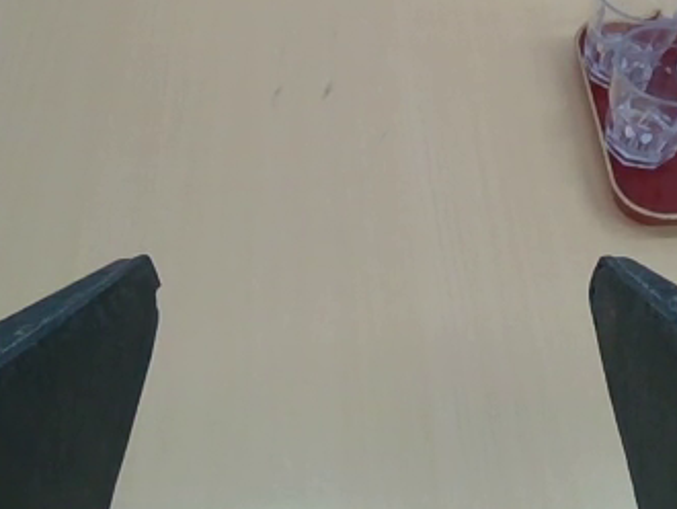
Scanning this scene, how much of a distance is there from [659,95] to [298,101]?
0.764ft

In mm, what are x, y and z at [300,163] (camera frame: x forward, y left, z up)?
(501, 23, 57)

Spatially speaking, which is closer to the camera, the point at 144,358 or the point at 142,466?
the point at 144,358

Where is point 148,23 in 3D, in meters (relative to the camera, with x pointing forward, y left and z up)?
(0.570, 0.134, 0.164)

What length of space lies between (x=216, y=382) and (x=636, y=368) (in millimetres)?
329

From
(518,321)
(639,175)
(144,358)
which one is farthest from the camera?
(639,175)

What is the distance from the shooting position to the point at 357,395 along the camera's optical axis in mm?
424

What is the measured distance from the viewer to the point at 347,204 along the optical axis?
484 mm

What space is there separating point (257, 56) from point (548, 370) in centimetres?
28.7

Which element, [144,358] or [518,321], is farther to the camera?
[518,321]

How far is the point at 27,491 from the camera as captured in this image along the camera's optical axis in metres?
0.107

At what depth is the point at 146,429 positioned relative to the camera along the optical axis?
42.1 cm

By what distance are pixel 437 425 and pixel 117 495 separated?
159 millimetres

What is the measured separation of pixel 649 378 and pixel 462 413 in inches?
11.99

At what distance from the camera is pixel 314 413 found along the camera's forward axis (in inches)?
16.53

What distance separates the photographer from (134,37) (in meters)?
0.563

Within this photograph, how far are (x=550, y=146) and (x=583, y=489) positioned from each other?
8.36 inches

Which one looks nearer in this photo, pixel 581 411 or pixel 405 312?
pixel 581 411

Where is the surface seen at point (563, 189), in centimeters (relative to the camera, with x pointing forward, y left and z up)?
(48.3, -13.8, 4.0)

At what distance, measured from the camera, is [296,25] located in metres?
0.564

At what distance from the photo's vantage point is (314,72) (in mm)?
539

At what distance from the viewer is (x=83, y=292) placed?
0.415 ft

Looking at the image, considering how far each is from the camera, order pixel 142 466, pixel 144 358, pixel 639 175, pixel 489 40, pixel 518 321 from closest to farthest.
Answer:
pixel 144 358 → pixel 142 466 → pixel 518 321 → pixel 639 175 → pixel 489 40
